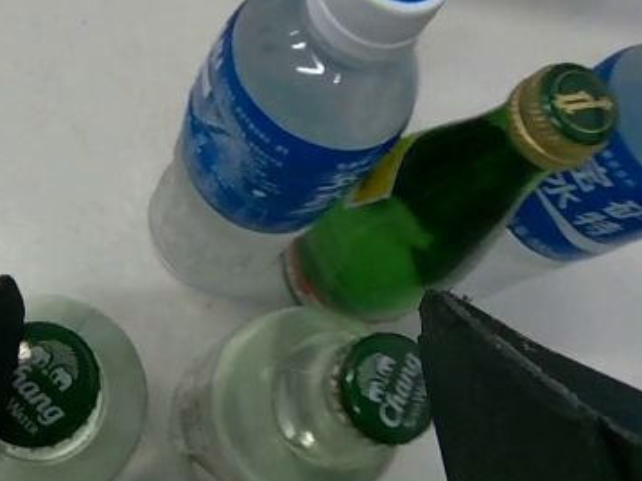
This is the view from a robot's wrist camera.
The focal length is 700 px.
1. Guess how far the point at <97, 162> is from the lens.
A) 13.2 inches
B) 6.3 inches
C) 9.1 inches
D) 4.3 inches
A)
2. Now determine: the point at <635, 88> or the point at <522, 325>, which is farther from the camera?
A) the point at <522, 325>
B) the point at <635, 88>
A)
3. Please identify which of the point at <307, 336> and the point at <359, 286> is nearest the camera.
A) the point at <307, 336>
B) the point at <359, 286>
A)
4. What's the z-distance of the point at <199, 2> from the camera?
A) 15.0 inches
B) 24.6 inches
A)
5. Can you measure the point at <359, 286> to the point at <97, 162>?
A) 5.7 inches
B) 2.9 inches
A)
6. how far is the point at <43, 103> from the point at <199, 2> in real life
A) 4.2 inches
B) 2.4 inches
A)
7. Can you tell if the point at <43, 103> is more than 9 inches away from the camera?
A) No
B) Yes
B)
